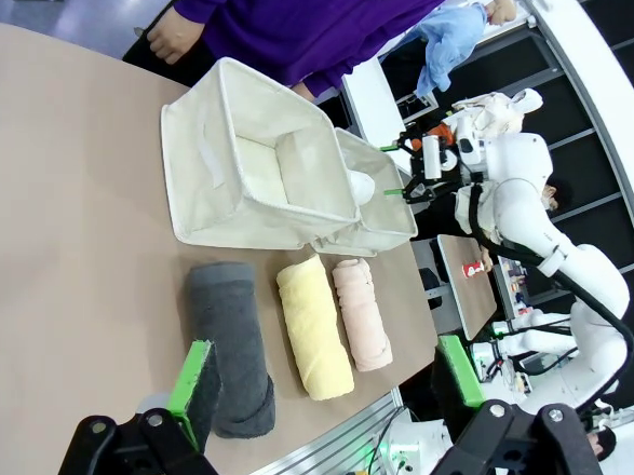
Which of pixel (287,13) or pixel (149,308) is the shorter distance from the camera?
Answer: pixel (149,308)
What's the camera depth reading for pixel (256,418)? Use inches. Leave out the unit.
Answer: 15.6
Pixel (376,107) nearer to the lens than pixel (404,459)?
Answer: nope
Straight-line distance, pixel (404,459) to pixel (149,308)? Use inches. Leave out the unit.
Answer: 33.6
